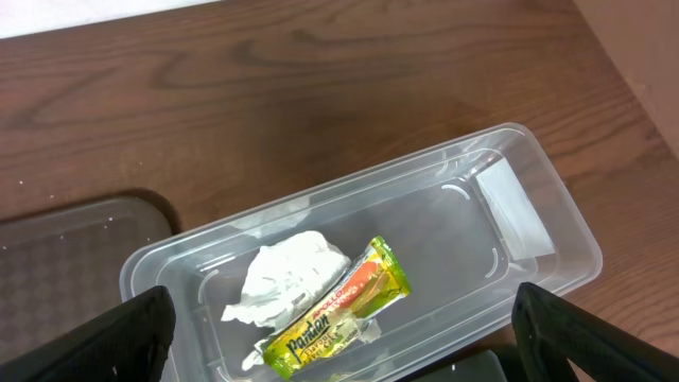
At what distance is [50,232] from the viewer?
308mm

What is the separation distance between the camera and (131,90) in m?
0.36

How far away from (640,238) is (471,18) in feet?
1.05

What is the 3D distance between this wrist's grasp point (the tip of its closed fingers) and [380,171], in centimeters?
17.4

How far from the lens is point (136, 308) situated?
8.5cm

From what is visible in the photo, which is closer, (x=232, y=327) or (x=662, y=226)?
(x=232, y=327)

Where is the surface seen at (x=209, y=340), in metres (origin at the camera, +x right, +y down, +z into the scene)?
(-0.108, 0.128, 0.291)

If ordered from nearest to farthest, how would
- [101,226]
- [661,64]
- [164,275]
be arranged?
[164,275] < [101,226] < [661,64]

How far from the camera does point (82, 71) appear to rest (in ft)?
1.18

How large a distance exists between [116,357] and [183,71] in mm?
360

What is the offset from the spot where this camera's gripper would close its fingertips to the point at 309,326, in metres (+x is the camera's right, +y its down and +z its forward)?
(-0.022, 0.075, 0.181)

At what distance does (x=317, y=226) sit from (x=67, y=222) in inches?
9.02

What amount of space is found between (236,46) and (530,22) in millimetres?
374

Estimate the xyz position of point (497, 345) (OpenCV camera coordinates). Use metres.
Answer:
(0.149, 0.145, 0.318)

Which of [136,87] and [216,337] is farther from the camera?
[136,87]

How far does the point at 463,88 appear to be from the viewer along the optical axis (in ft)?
1.32

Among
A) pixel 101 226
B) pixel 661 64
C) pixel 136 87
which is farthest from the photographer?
pixel 661 64

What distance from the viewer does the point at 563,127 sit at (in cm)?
39.9

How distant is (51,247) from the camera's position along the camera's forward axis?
30.5 cm

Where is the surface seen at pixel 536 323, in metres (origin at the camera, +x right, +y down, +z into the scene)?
(0.047, 0.031, 0.080)

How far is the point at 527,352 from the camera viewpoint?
0.277ft

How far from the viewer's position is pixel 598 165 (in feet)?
1.28

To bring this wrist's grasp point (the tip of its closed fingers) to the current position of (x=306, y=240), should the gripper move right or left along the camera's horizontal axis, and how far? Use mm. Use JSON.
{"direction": "left", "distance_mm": 27}

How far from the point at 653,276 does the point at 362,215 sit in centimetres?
31.2

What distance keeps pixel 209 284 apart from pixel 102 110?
21.4 cm

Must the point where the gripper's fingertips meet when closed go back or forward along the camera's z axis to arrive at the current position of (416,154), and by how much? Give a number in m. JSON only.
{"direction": "forward", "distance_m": 0.168}

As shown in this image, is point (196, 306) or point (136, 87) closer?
point (196, 306)
